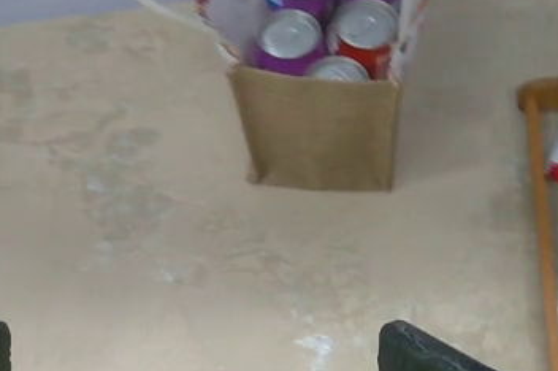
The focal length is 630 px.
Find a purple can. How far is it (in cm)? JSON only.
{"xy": [292, 45], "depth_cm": 53.6}
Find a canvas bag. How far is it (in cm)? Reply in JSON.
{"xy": [317, 133], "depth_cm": 53.3}
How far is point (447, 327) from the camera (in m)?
0.542
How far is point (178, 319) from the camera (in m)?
0.591
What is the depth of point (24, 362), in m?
0.604
